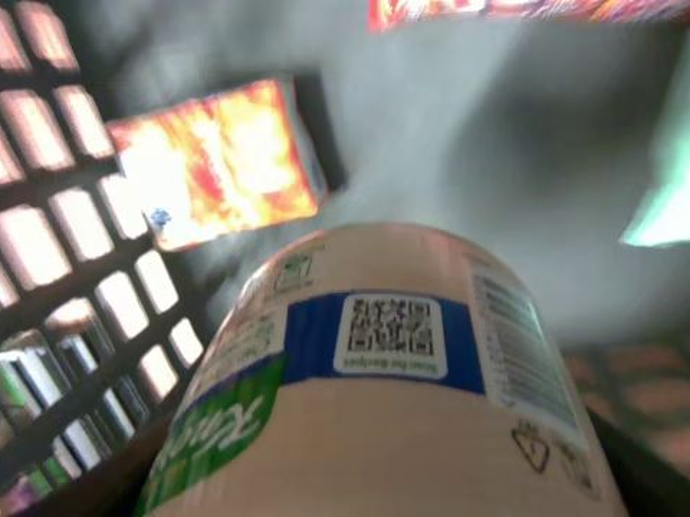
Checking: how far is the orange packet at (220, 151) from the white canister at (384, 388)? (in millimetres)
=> 143 mm.
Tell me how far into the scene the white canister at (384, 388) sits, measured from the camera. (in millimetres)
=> 59 mm.
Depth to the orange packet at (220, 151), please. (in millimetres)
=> 180 mm.
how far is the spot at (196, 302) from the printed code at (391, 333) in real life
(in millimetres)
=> 180 mm.
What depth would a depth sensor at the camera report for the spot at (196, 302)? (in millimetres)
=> 229 mm.
